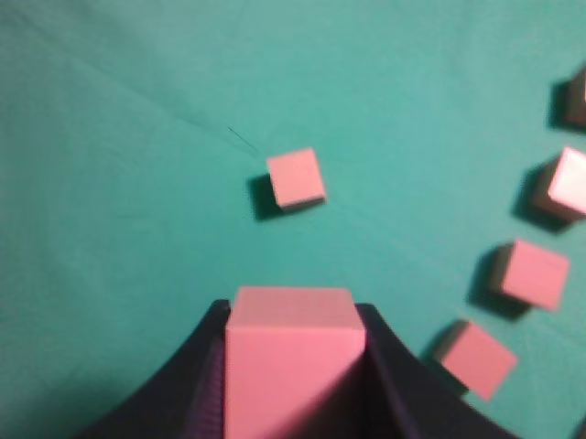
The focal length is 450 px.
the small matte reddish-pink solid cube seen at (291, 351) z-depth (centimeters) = 9.4
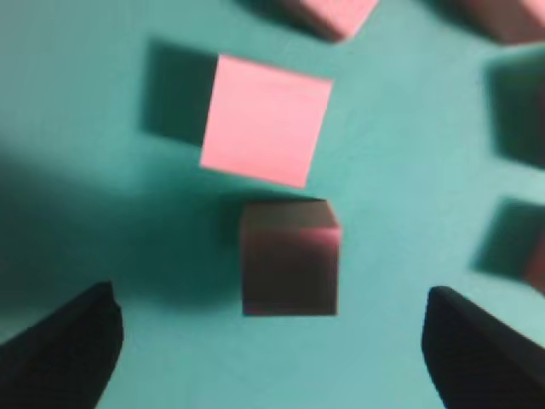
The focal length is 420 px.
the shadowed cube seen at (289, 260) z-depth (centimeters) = 12.3
